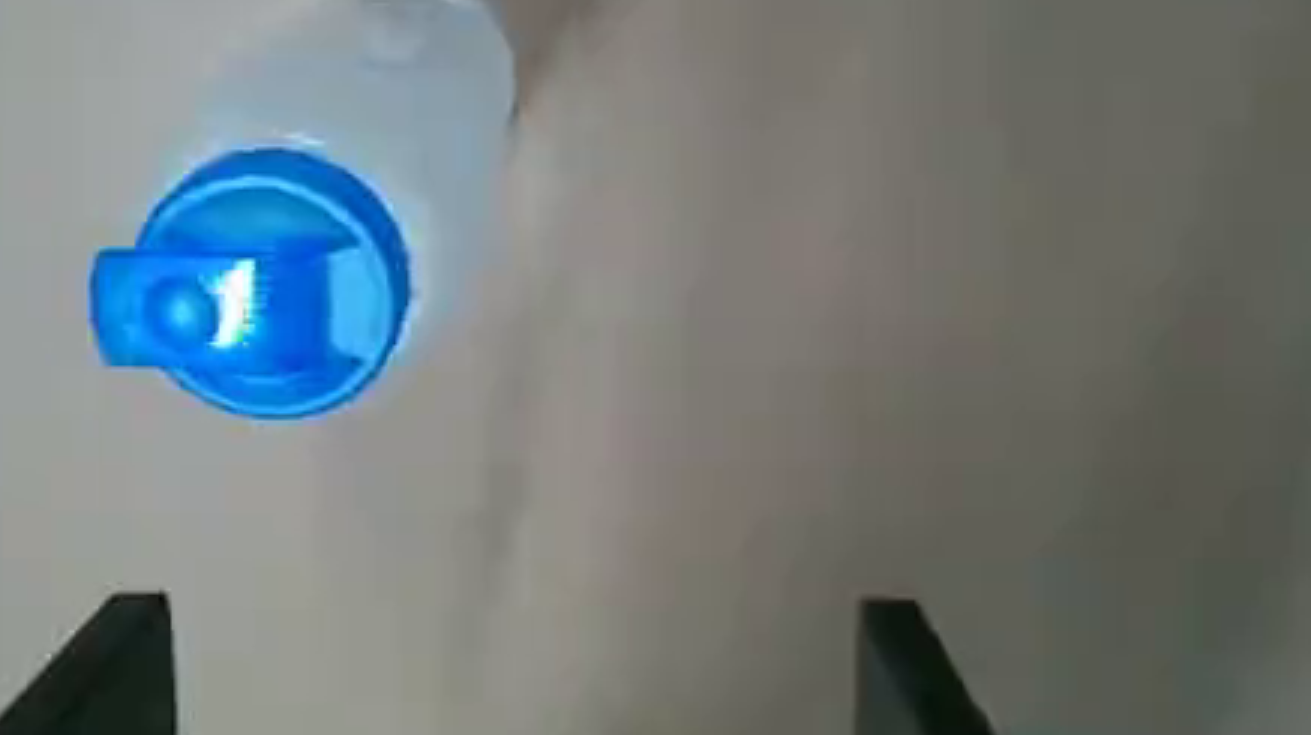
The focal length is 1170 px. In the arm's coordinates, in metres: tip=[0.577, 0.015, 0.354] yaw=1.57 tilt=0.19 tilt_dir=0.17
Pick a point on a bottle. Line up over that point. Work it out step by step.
Bottle: pixel (322, 229)
Where the gripper would land: (550, 100)
Error right in the picture ~ -0.048 m
Error up in the picture ~ 0.019 m (measured parallel to the ground, though from here the point appears below the landing spot)
Picture right, in the arm's axes = (cos(yaw), sin(yaw)) = (cos(1.57), sin(1.57)) = (0.001, 1.000)
Picture up, in the arm's axes = (-sin(yaw), cos(yaw)) = (-1.000, 0.001)
Move = error right * picture right + error up * picture up = -0.048 * (0.001, 1.000) + 0.019 * (-1.000, 0.001) = (-0.019, -0.048) m
Target = tip + move = (0.577, 0.015) + (-0.019, -0.048) = (0.558, -0.033) m
Distance to move = sqrt((-0.019)**2 + (-0.048)**2) = 0.052 m
Already lined up (within 0.02 m)? 0.052 >= 0.02, so no
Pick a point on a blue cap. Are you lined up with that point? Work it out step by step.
Blue cap: pixel (262, 289)
Where the gripper would land: (550, 100)
Error right in the picture ~ -0.060 m
Error up in the picture ~ 0.007 m (measured parallel to the ground, though from here the point appears below the landing spot)
Picture right, in the arm's axes = (cos(yaw), sin(yaw)) = (cos(1.57), sin(1.57)) = (0.001, 1.000)
Picture up, in the arm's axes = (-sin(yaw), cos(yaw)) = (-1.000, 0.001)
Move = error right * picture right + error up * picture up = -0.060 * (0.001, 1.000) + 0.007 * (-1.000, 0.001) = (-0.007, -0.060) m
Target = tip + move = (0.577, 0.015) + (-0.007, -0.060) = (0.570, -0.045) m
Distance to move = sqrt((-0.007)**2 + (-0.060)**2) = 0.060 m
Lined up (within 0.02 m)? 0.060 >= 0.02, so no
